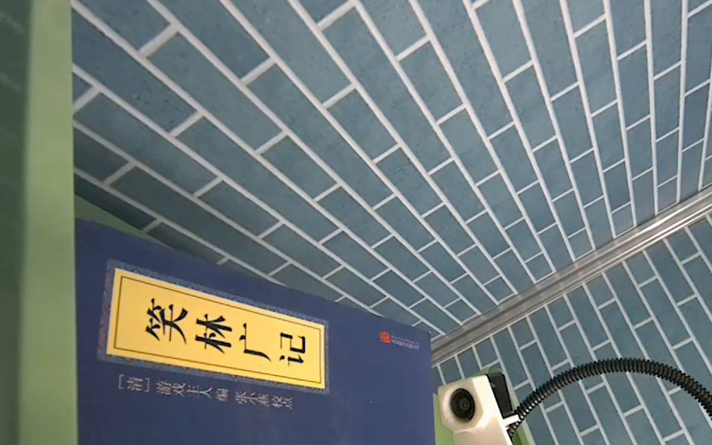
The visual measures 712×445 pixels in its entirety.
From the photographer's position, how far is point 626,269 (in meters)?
0.889

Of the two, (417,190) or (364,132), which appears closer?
(364,132)

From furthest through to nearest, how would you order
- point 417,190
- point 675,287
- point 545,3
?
1. point 675,287
2. point 417,190
3. point 545,3

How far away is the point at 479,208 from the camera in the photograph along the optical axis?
734mm

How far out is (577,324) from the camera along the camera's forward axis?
89.9 cm

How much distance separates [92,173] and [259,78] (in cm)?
17.6

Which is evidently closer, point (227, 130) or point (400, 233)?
point (227, 130)

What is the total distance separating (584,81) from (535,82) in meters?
0.065

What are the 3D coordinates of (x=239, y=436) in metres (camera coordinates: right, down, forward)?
(-0.046, 0.081, 0.217)

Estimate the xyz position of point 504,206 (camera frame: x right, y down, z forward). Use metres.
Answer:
(0.215, -0.020, 0.748)

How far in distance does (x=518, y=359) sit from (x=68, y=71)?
34.38 inches

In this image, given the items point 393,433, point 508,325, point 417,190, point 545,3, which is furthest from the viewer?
point 508,325

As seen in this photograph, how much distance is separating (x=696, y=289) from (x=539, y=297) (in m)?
0.280

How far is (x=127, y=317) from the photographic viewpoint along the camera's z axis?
21.6cm

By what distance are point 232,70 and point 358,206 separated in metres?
0.217

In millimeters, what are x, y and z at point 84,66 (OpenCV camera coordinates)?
(-196, -103, 493)

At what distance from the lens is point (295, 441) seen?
23.0 centimetres

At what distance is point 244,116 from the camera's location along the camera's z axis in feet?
1.810

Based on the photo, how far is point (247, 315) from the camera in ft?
0.805

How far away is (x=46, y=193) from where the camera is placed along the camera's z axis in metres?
0.170

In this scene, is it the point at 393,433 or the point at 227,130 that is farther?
the point at 227,130

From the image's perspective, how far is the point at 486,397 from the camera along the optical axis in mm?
304

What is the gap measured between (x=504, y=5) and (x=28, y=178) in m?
0.455
